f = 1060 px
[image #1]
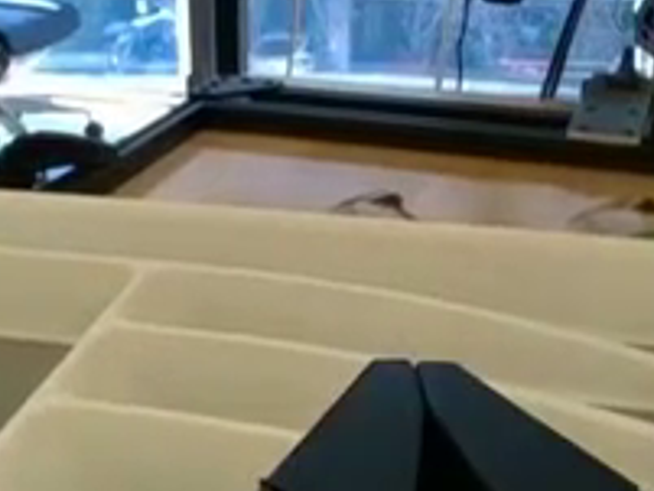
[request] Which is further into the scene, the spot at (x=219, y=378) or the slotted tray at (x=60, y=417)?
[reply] the spot at (x=219, y=378)
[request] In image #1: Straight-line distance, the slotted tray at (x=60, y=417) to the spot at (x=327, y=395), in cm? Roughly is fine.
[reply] 11 cm
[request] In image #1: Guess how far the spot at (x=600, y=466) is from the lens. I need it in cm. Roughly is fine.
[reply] 8 cm
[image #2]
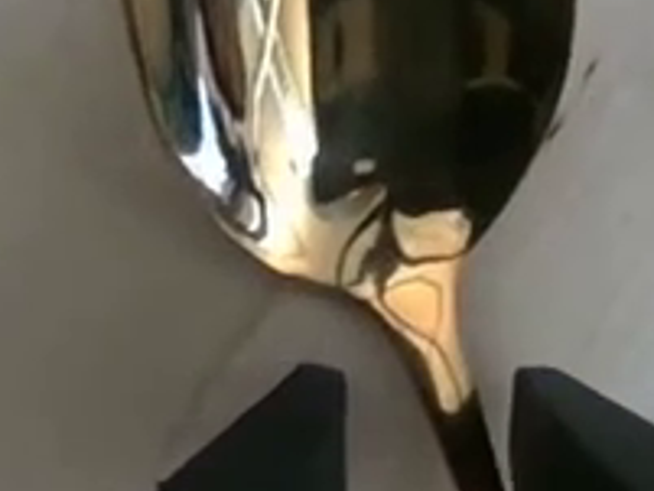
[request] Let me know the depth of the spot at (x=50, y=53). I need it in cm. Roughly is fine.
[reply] 9 cm
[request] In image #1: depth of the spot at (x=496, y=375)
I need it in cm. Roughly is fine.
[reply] 46 cm
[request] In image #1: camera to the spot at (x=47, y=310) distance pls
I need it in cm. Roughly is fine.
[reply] 51 cm
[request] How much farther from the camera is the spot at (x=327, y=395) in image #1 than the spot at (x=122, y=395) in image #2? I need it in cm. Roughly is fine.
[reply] 33 cm
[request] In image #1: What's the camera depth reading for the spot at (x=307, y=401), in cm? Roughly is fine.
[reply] 42 cm
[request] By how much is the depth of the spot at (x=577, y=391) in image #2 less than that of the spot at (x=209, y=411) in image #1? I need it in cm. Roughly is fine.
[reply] 33 cm
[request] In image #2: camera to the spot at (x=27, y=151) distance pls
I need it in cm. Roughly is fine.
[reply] 9 cm
